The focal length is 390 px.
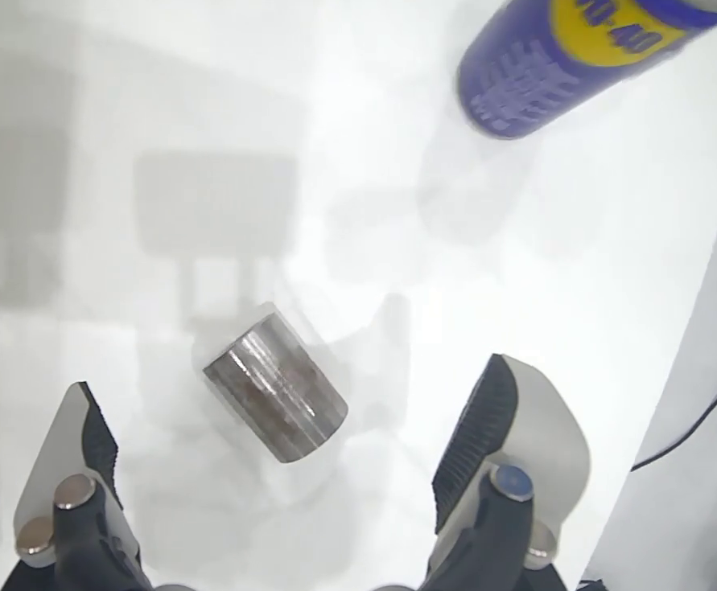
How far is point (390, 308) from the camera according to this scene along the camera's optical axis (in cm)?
17.6

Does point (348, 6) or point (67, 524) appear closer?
point (67, 524)

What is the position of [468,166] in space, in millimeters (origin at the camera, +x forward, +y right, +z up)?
(177, 46, 53)

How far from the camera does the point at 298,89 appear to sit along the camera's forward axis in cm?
16.4

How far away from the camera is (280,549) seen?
0.580ft

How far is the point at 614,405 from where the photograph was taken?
19.7 cm

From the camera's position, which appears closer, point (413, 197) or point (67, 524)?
point (67, 524)

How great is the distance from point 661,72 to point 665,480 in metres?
1.063

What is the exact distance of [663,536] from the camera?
3.036ft

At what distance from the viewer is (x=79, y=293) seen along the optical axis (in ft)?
0.508

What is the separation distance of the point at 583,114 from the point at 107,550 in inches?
8.83

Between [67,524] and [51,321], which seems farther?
[51,321]

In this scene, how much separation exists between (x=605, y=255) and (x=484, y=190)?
2.54 inches

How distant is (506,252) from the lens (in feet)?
0.599

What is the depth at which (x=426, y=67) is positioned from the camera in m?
0.172

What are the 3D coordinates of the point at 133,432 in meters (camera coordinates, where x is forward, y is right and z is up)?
(0.162, -0.104, -0.064)

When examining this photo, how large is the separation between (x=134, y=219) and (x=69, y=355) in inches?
2.67

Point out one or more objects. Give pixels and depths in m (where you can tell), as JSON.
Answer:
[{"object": "steel cylinder", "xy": [277, 391]}, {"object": "blue spray can", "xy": [591, 22], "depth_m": 0.108}]
